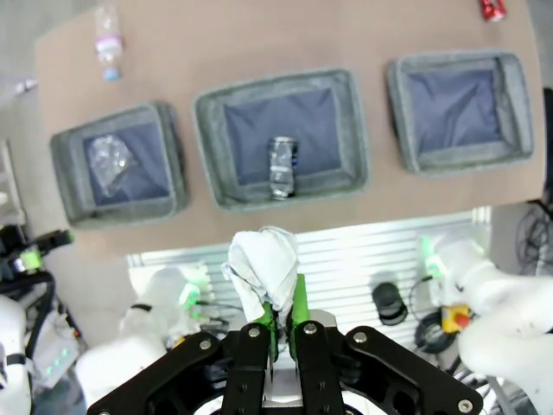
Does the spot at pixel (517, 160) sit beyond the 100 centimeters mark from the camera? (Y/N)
N.
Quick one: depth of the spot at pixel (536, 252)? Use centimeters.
153.3 centimeters.
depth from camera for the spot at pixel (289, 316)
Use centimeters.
12.6 centimeters.
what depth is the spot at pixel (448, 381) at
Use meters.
0.076 meters.
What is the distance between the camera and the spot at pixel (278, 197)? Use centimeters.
58.4 centimeters.
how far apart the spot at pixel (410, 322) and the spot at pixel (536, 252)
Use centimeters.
143.1 centimeters.
